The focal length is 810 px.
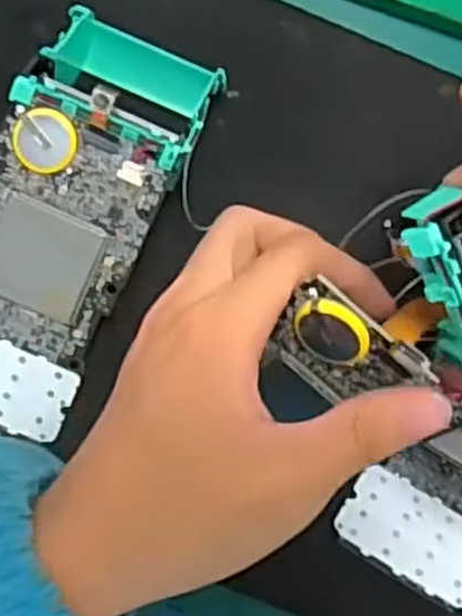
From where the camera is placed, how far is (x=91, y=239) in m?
0.319

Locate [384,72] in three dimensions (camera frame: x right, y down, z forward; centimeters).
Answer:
(7.2, -11.1, 36.7)

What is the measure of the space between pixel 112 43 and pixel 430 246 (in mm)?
198

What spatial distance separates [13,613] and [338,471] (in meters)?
0.095

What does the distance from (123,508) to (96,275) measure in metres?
0.116

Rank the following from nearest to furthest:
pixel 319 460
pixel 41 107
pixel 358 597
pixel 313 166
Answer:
pixel 319 460, pixel 41 107, pixel 358 597, pixel 313 166

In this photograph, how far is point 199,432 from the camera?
23.1cm

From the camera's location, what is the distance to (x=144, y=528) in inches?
8.99

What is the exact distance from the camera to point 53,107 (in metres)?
0.308

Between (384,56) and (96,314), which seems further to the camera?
(384,56)

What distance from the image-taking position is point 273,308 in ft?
0.797

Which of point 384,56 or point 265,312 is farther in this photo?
point 384,56

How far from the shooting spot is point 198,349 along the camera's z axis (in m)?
0.236

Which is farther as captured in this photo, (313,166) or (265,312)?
(313,166)

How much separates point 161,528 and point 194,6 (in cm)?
24.4

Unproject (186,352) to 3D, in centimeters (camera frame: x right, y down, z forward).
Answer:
(-1.3, 1.3, 23.6)

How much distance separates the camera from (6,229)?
323 mm

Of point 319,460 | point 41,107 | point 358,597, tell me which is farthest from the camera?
point 358,597

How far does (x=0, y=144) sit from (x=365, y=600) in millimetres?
242

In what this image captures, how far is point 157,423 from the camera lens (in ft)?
0.767

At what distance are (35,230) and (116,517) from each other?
13.3 centimetres

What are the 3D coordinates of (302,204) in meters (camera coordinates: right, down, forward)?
(0.035, -0.052, 0.394)

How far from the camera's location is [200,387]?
23.3 cm
